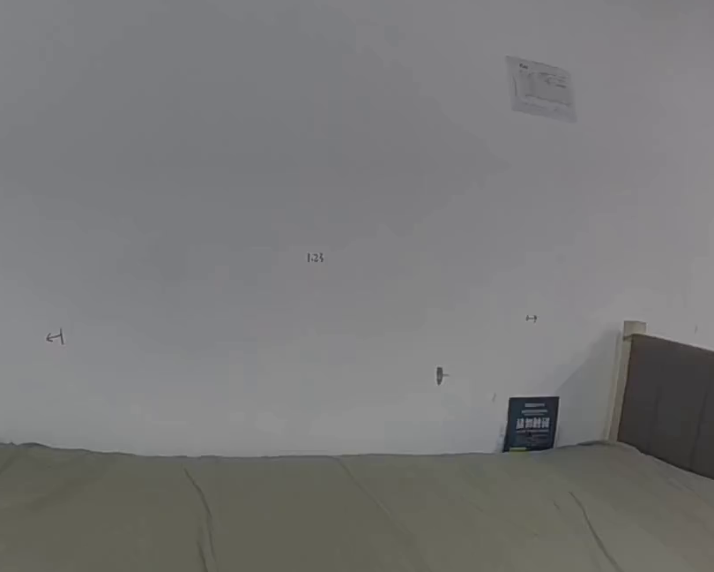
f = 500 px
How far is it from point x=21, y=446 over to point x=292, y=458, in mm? 649 mm
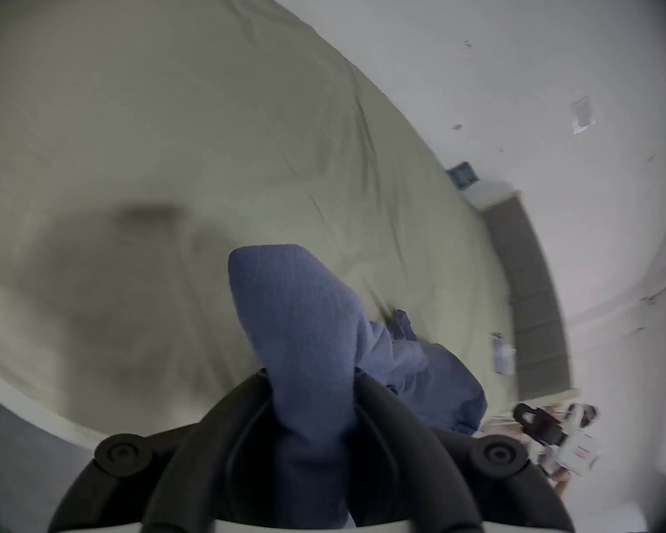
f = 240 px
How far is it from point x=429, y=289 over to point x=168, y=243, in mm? 393 mm
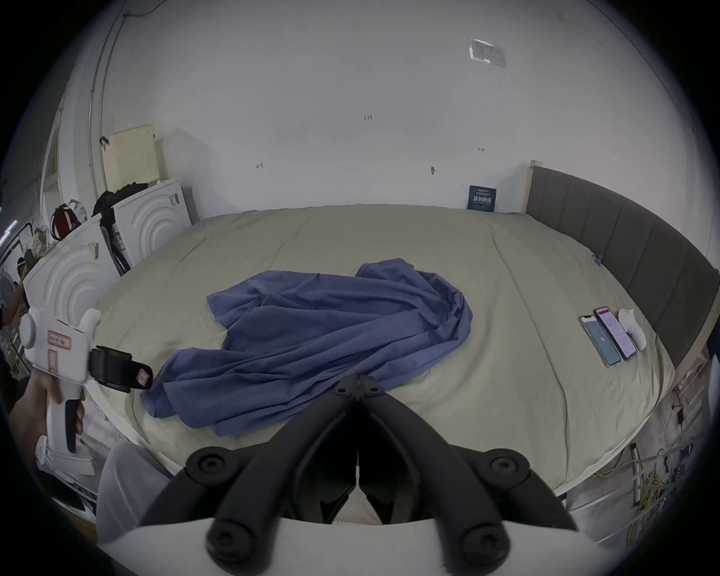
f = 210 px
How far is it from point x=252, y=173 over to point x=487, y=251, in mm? 1284 mm
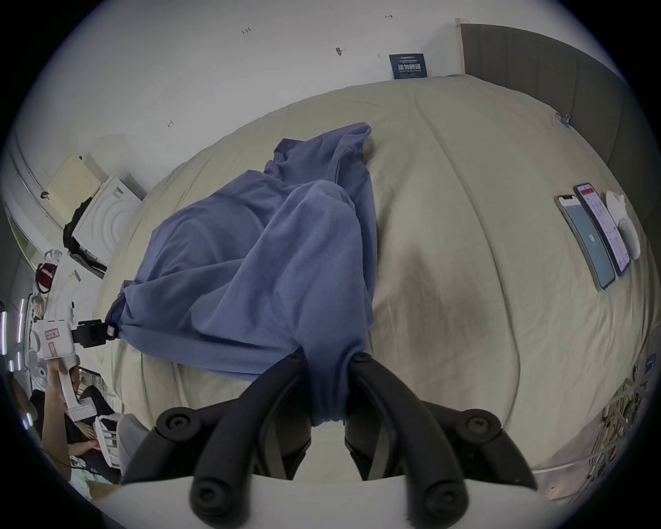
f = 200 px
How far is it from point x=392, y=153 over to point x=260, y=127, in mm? 547 mm
